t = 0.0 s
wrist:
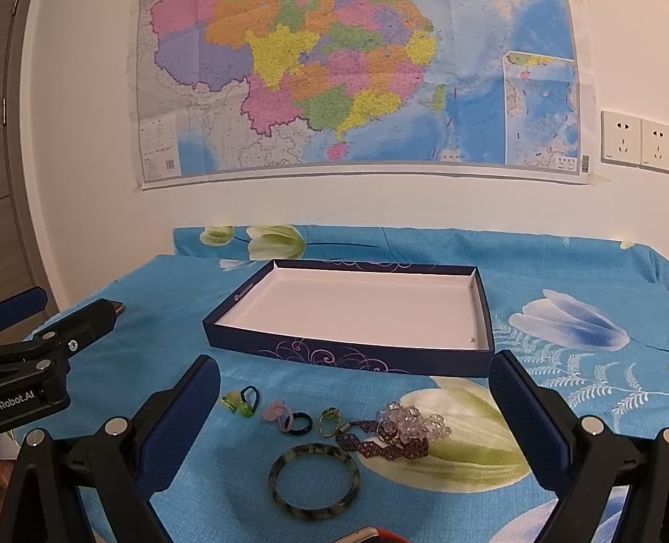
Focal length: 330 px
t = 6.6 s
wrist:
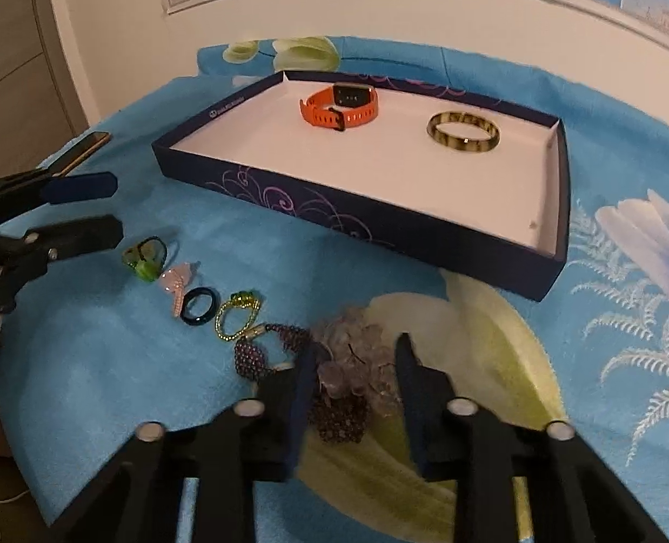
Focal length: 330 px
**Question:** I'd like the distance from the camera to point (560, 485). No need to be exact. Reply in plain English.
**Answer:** Looks like 5 centimeters.

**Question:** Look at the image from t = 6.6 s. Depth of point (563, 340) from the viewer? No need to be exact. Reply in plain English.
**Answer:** Estimated at 13 centimeters.

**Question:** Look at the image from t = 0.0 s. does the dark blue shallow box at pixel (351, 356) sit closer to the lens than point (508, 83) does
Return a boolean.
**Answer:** true

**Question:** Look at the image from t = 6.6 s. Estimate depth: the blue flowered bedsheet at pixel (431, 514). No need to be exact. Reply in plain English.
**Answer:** It's roughly 9 centimeters from the lens.

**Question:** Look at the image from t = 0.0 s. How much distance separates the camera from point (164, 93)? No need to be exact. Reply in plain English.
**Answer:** The depth is 58 centimeters.

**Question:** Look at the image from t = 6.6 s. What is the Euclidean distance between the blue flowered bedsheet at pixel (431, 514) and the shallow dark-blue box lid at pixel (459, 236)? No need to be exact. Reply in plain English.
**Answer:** Just about 12 centimeters.

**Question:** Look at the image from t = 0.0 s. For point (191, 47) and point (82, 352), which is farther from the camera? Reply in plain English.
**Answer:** Point (191, 47).

